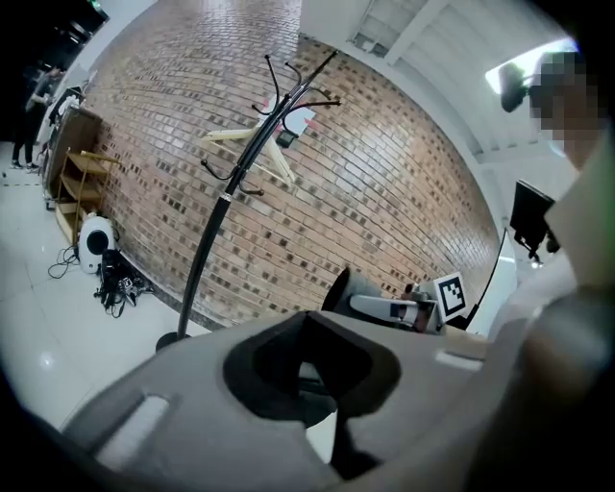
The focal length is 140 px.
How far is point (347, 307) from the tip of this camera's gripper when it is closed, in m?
0.125

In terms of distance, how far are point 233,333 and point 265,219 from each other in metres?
0.806

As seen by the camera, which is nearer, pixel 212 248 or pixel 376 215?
pixel 212 248

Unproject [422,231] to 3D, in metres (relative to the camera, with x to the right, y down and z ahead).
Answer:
(0.916, -0.106, 0.990)

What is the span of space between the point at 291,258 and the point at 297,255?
0.040m

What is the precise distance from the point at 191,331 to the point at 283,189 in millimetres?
1178

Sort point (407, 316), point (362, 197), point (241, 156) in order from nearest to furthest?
1. point (407, 316)
2. point (241, 156)
3. point (362, 197)

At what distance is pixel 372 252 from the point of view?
0.954 m

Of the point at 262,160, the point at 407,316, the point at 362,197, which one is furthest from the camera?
the point at 362,197

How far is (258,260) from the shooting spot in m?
0.861

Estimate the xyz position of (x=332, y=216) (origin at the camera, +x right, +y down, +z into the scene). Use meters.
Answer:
(0.145, -0.169, 0.871)

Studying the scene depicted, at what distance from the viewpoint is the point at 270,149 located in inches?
21.56

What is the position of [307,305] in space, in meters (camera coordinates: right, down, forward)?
(-0.009, 0.423, 0.963)

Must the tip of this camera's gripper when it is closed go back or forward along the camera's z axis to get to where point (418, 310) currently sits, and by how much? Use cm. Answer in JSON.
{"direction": "forward", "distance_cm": 6.6}

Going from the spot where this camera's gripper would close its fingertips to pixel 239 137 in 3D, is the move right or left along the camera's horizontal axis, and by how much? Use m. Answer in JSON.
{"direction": "left", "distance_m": 0.287}

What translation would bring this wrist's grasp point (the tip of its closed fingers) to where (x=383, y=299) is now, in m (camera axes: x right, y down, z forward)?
(0.103, 0.028, 0.083)

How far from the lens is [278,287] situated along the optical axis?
0.911m

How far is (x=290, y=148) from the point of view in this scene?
0.764 meters

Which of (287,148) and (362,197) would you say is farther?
(362,197)

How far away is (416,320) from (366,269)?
2.754 ft

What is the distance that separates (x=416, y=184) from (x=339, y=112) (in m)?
0.758

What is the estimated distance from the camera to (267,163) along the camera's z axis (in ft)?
2.505

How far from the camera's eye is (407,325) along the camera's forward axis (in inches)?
7.08

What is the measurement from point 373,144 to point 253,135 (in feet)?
2.539

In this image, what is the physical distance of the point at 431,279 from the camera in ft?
3.641

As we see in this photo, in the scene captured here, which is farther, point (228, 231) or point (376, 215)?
point (376, 215)

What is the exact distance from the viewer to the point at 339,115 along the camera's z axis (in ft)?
2.476
